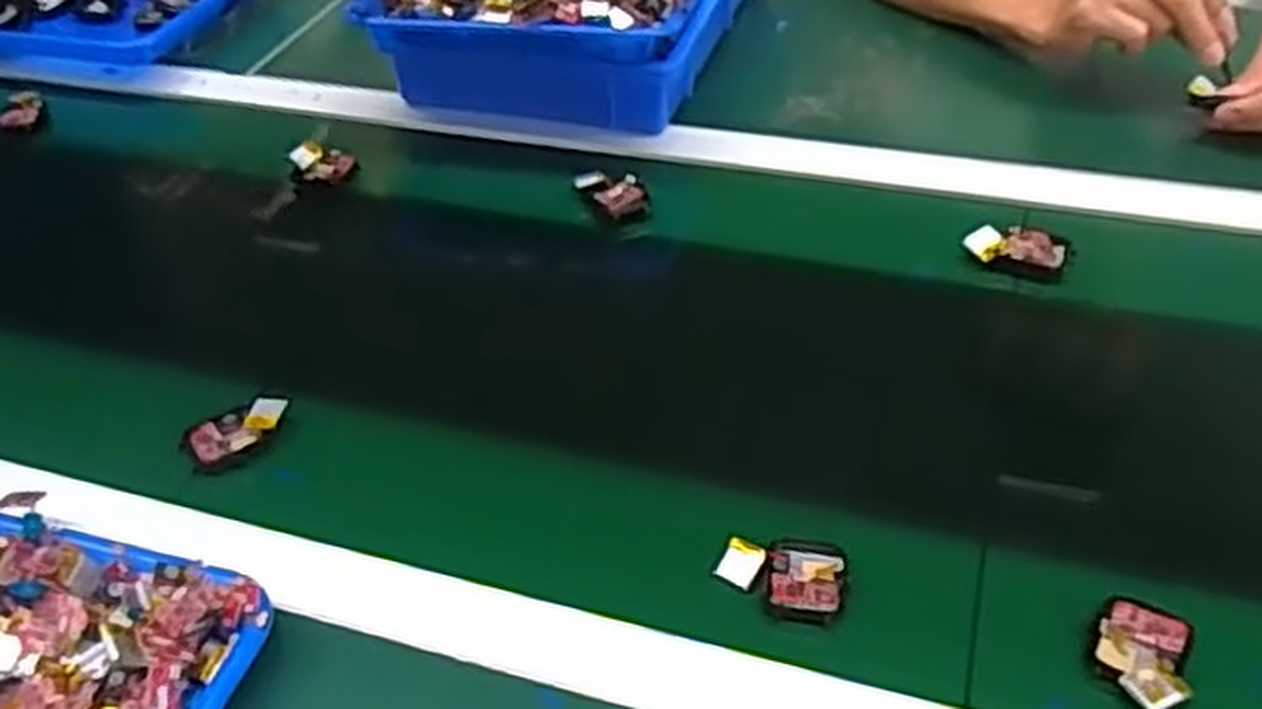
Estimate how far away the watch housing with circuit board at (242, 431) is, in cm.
64.7
